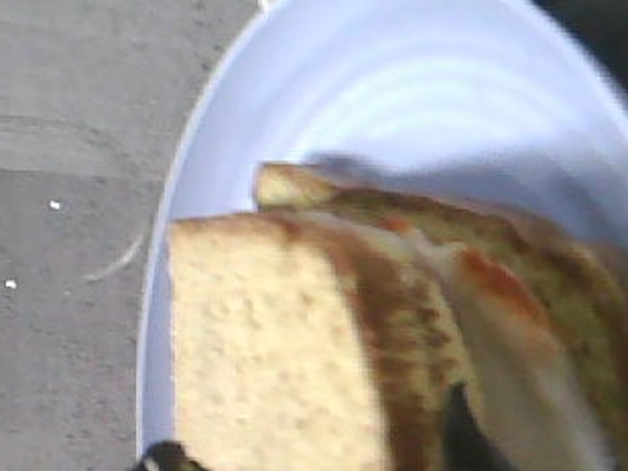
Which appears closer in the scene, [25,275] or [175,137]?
[175,137]

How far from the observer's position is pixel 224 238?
0.618 feet

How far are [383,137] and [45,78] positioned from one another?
317 mm

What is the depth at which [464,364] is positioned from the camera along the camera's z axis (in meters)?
0.155

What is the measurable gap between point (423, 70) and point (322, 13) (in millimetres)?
29

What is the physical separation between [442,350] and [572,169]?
0.208 ft

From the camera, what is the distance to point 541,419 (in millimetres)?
169

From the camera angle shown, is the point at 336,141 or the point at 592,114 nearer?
the point at 592,114

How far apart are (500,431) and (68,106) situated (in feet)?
1.198

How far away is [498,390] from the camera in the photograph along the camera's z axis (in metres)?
0.171

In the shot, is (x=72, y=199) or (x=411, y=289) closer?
(x=411, y=289)

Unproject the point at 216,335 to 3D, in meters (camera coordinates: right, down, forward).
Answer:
(-0.019, 0.019, 0.191)

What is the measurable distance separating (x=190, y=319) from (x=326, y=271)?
0.165 feet

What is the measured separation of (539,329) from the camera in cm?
17.4

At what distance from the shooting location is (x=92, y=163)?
0.453 metres

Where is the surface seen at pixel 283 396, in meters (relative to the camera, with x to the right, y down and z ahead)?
(-0.005, 0.027, 0.170)

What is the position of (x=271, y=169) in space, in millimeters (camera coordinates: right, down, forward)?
(-11, -18, 266)

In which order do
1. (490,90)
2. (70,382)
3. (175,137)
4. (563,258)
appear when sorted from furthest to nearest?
(70,382)
(175,137)
(490,90)
(563,258)

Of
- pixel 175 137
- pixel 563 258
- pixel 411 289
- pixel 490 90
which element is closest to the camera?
pixel 411 289

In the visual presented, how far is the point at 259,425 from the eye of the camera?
0.177 m

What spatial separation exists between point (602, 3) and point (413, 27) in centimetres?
4.1

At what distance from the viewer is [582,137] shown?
0.188 metres

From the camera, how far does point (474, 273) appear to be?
18.3 cm
